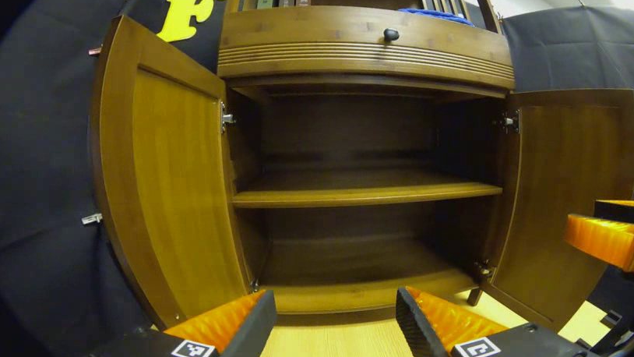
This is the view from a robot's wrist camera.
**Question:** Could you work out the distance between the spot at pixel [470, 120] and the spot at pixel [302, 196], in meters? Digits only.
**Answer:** 0.457

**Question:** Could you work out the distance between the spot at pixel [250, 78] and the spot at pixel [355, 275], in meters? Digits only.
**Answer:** 0.583

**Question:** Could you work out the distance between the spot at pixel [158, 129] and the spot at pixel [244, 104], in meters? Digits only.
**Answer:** 0.348

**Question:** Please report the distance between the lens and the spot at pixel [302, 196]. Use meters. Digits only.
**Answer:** 0.424

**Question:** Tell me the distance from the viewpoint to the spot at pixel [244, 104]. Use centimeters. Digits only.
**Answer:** 49.7

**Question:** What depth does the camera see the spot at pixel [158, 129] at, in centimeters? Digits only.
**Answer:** 17.5

